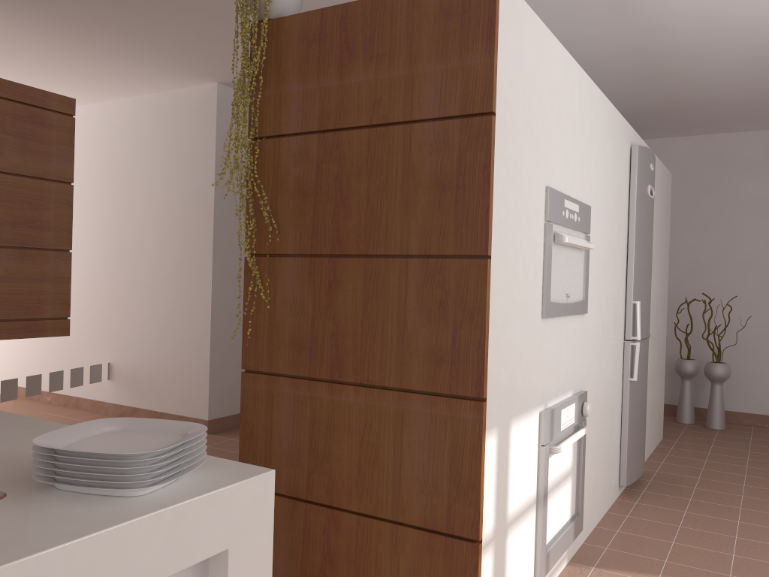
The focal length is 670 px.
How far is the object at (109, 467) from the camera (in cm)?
105.3
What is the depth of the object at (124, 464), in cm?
105.3
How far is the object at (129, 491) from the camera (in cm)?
105.3
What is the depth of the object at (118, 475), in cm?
105.3
